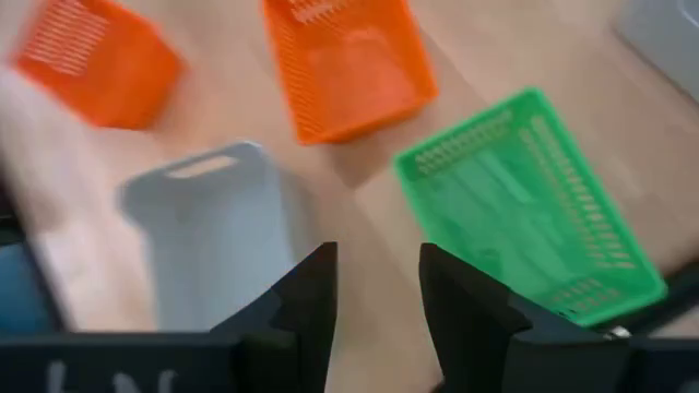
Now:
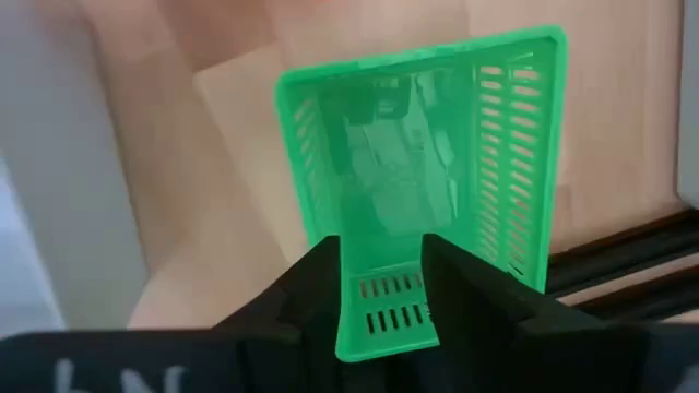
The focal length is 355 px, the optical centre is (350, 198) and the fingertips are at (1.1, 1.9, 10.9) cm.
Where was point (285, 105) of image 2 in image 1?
[405, 178]
